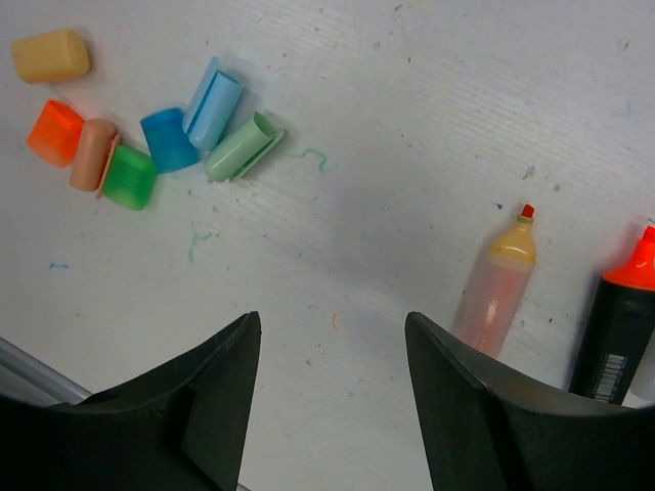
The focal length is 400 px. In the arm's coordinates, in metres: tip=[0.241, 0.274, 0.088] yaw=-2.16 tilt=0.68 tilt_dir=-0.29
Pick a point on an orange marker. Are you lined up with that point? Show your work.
Orange marker: at (489, 304)
Spot straight below the gripper: (364, 253)
Offset right in the image ≈ 0.065 m
Offset up in the image ≈ -0.019 m
Image right, in the arm's axes = (cos(yaw), sin(yaw)) = (cos(-2.16), sin(-2.16)) = (-0.556, -0.831)
Image up, in the arm's axes = (-sin(yaw), cos(yaw)) = (0.831, -0.556)
Move = offset right × image right + offset up × image up = 0.065 × (-0.556, -0.831) + (-0.019) × (0.831, -0.556) = (-0.052, -0.043) m
Goal = tip + move = (0.241, 0.274) + (-0.052, -0.043) = (0.189, 0.231) m
Distance to move = √((-0.052)² + (-0.043)²) = 0.067 m
Lined up (within 0.02 m)? 0.067 ≥ 0.02, so no
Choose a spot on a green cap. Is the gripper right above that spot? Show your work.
Green cap: at (130, 174)
Spot straight below the gripper: (364, 253)
Offset right in the image ≈ -0.134 m
Offset up in the image ≈ 0.043 m
Image right, in the arm's axes = (cos(yaw), sin(yaw)) = (cos(-2.16), sin(-2.16)) = (-0.556, -0.831)
Image up, in the arm's axes = (-sin(yaw), cos(yaw)) = (0.831, -0.556)
Move = offset right × image right + offset up × image up = -0.134 × (-0.556, -0.831) + 0.043 × (0.831, -0.556) = (0.110, 0.087) m
Goal = tip + move = (0.241, 0.274) + (0.110, 0.087) = (0.351, 0.361) m
Distance to move = √(0.110² + 0.087²) = 0.140 m
Lined up (within 0.02 m)? 0.140 ≥ 0.02, so no
